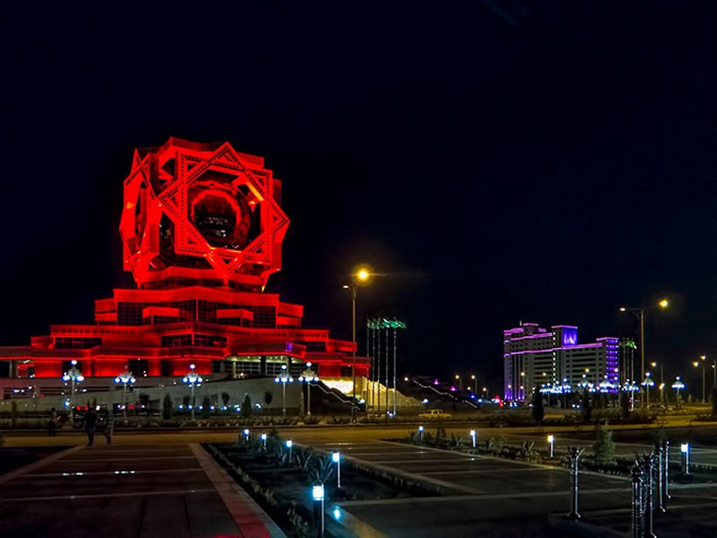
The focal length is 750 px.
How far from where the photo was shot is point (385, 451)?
2605 cm

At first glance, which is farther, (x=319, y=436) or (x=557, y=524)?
(x=319, y=436)

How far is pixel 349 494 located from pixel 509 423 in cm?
3504

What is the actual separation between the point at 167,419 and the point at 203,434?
570 inches

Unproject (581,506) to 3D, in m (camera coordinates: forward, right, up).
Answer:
(12.99, 3.87, -4.11)

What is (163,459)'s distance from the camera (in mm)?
23781

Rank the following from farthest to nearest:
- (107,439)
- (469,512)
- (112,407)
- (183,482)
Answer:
(112,407) > (107,439) > (183,482) > (469,512)

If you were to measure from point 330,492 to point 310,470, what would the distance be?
7.71ft

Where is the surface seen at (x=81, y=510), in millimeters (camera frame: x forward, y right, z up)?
(13273, -4905, -4270)

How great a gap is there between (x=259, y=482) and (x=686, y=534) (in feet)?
30.4

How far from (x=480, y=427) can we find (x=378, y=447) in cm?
1958

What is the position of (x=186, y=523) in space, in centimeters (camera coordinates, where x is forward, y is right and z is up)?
(1189, -273, -403)

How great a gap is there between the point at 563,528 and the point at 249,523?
188 inches

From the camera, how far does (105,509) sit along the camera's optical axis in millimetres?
13398

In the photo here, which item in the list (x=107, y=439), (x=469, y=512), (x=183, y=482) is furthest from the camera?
(x=107, y=439)

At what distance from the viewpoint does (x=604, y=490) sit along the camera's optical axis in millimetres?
15250

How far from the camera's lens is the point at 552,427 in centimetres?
4556

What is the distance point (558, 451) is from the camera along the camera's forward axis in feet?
84.6

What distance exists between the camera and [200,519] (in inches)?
482

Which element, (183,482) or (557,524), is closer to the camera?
(557,524)

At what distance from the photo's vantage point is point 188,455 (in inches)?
994

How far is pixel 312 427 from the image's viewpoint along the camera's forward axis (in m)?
46.7

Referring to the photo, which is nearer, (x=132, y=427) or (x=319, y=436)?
(x=319, y=436)
